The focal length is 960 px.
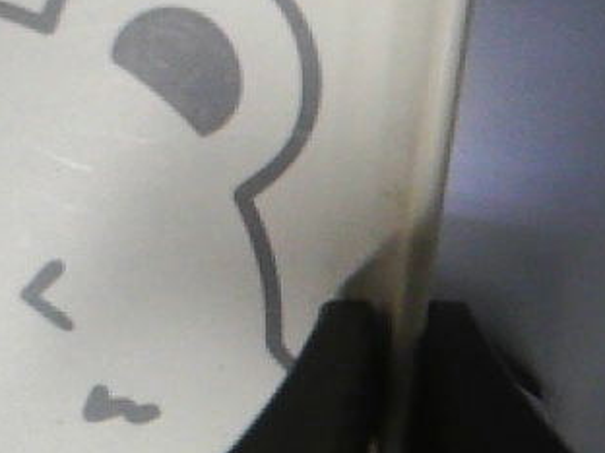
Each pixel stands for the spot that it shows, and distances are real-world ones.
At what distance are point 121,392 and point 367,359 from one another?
0.05 metres

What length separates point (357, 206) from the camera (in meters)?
0.12

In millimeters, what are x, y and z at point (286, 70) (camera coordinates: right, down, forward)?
(-2, -19, 115)

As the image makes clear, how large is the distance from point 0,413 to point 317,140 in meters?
0.06

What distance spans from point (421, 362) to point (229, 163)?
0.04 m

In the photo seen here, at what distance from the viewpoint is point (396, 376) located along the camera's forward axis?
0.379ft

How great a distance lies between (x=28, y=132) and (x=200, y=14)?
0.093 ft

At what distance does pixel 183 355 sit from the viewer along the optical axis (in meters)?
0.13

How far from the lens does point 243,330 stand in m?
0.13

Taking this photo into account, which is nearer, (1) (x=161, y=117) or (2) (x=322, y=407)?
(2) (x=322, y=407)

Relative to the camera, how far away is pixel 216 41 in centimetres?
11.5

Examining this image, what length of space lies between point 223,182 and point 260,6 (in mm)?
23

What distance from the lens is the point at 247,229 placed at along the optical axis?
0.405 ft

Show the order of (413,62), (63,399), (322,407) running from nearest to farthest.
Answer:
(322,407)
(413,62)
(63,399)

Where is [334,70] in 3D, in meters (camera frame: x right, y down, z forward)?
(0.004, -0.019, 0.114)

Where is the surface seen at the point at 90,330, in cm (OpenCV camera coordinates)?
(-2.8, 1.4, 13.4)

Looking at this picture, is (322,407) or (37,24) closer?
(322,407)

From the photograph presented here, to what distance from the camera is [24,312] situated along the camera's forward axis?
0.445ft

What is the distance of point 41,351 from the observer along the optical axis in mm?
137

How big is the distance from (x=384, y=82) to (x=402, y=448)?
0.142ft

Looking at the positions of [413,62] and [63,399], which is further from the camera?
[63,399]

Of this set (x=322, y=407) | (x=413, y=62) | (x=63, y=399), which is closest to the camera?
(x=322, y=407)

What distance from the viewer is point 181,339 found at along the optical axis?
0.13m
